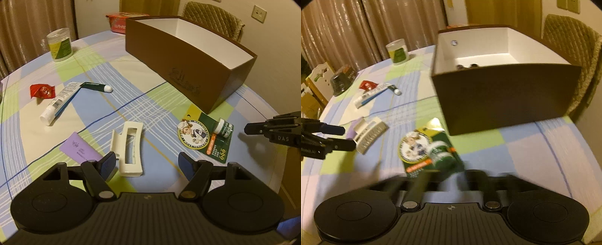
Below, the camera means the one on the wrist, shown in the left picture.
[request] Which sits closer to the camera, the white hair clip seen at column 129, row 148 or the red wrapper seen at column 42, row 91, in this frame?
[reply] The white hair clip.
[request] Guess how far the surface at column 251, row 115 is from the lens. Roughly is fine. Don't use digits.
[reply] Twelve inches.
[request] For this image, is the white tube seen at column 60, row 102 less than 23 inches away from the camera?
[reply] Yes.
